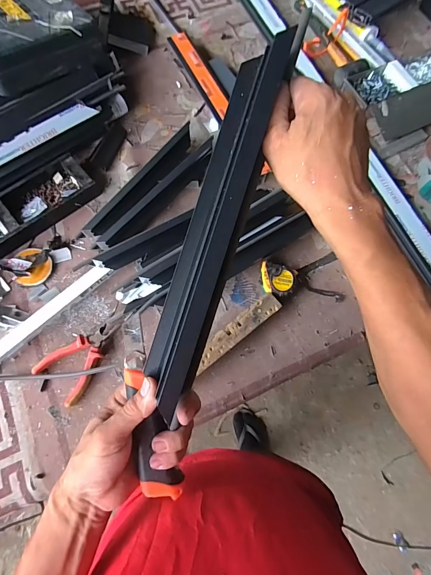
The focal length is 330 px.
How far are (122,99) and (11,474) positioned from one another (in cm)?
78.1

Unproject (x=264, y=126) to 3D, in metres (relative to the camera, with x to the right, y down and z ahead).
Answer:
(0.039, -0.130, 0.269)

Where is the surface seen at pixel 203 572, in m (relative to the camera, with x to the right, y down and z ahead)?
(-0.009, 0.199, 0.233)

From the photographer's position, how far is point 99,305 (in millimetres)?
659

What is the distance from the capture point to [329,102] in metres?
0.258

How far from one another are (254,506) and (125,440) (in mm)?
132

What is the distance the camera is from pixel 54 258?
2.236 feet

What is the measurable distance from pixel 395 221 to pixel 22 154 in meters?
0.776

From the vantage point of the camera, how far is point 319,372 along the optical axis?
4.146 feet

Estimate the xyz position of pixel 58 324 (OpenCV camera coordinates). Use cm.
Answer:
(-30.2, 7.1, 64.2)

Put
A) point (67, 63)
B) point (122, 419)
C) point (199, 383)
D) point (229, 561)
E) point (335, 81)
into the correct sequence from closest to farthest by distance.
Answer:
point (229, 561), point (122, 419), point (199, 383), point (67, 63), point (335, 81)

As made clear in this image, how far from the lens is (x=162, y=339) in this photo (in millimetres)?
301

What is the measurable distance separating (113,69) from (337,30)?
22.63 inches

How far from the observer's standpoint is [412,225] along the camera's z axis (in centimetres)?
69.6

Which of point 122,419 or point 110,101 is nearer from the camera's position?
point 122,419

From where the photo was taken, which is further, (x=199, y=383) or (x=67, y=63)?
(x=67, y=63)

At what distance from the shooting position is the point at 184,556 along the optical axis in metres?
0.252

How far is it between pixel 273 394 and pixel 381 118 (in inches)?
37.01

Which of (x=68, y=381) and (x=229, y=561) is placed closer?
(x=229, y=561)

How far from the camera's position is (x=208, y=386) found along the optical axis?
0.612m

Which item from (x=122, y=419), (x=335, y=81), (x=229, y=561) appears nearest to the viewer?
(x=229, y=561)

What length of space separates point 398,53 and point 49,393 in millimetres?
1130

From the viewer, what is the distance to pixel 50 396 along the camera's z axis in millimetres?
601
